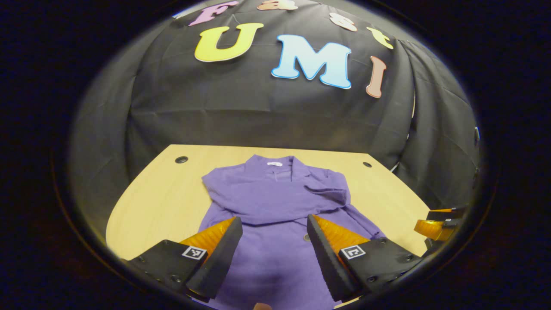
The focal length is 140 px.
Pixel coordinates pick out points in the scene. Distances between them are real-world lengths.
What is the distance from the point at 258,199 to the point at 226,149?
0.390 meters

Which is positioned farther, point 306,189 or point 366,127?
point 366,127

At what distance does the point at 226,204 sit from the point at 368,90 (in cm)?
83.4

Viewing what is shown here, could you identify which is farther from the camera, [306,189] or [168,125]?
[168,125]

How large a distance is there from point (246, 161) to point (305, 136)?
32.3 cm

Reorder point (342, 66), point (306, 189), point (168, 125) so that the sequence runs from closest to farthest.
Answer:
point (306, 189)
point (342, 66)
point (168, 125)

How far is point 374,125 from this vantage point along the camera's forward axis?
645mm

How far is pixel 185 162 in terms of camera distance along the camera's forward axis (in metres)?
0.436

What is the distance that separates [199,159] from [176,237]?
1.160 feet

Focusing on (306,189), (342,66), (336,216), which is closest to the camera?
(336,216)

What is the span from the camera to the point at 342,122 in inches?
24.68

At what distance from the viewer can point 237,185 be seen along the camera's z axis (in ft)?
1.118

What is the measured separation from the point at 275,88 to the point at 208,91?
0.302m

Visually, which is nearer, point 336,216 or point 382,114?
point 336,216

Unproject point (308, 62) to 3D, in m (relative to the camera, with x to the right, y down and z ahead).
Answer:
(0.143, -0.476, 0.458)

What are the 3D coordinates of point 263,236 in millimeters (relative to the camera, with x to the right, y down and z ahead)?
(-23, 170, 222)

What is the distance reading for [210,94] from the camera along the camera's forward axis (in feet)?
1.678

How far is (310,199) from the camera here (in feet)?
0.998

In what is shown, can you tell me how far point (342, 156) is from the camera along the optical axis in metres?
0.660

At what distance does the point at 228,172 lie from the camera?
38.9 centimetres

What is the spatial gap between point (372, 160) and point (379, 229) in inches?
21.78

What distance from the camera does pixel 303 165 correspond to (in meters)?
0.477

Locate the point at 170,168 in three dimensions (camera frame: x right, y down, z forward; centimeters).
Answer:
(-37.6, 4.4, 38.4)
